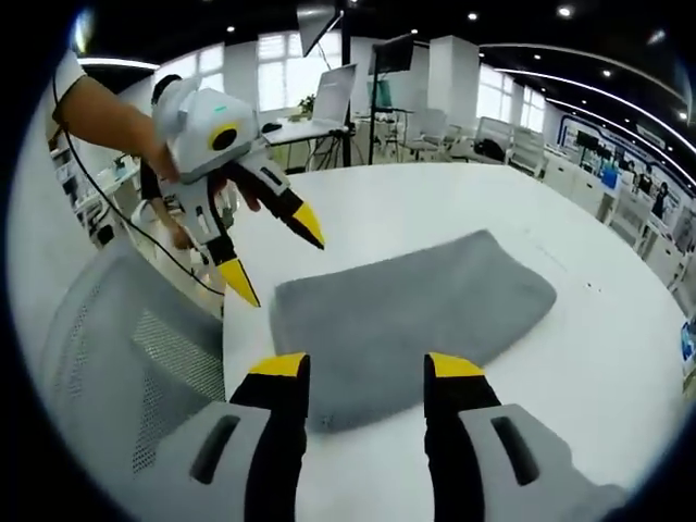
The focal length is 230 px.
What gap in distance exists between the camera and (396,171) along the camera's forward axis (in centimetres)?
69.9

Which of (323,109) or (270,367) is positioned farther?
(323,109)

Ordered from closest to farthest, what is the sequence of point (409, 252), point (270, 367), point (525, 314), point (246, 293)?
point (270, 367) < point (246, 293) < point (525, 314) < point (409, 252)

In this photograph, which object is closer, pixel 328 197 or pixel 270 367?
pixel 270 367

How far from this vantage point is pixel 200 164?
13.4cm

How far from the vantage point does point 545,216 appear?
19.97 inches

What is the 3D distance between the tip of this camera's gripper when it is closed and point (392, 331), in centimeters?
12.4

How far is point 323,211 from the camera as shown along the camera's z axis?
0.47 m

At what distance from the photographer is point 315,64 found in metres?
3.07

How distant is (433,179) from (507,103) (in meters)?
5.86

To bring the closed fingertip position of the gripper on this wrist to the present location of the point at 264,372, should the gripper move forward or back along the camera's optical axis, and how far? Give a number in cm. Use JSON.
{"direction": "back", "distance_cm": 4.4}

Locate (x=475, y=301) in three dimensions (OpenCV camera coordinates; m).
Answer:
(0.152, 0.060, 0.273)

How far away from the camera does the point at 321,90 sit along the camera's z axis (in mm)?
792

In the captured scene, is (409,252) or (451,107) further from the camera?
(451,107)

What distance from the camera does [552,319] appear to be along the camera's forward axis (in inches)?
9.59

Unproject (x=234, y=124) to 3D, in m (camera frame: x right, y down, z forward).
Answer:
(-0.092, -0.096, 0.129)

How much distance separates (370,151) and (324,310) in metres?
1.91

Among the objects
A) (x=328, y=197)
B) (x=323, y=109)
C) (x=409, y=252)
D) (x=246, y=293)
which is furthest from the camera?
(x=323, y=109)

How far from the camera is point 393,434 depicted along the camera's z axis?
159 mm

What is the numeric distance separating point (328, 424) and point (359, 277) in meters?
0.20

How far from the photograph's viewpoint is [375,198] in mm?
525

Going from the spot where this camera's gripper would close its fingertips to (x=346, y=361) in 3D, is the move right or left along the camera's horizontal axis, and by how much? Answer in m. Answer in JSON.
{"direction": "left", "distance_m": 0.025}

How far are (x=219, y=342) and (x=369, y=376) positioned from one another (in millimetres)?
185

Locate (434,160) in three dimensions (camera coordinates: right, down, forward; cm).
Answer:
(126.2, -163.6, 355.6)

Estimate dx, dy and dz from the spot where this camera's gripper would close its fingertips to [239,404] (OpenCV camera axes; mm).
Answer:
(-54, -3, -67)

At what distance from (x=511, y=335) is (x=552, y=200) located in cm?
74.6

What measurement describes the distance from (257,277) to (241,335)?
101 mm
